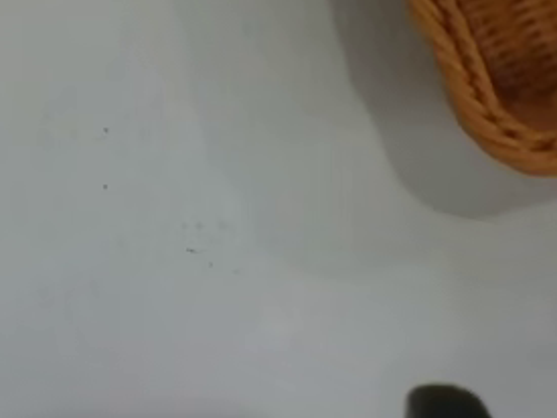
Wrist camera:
line length the surface at column 312, row 309 to the surface at column 541, row 281 = 3.6 inches
camera-to-surface at column 355, row 61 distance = 19.9 inches
depth at the surface at column 5, row 250 = 18.9 inches
the surface at column 519, row 90 distance from viewpoint = 19.1 inches
true distance the surface at column 521, row 102 to the surface at column 519, row 90 = 0.2 inches
estimated depth of the surface at column 521, row 102 = 19.0 inches
the surface at column 312, row 309 camera distance = 19.1 inches
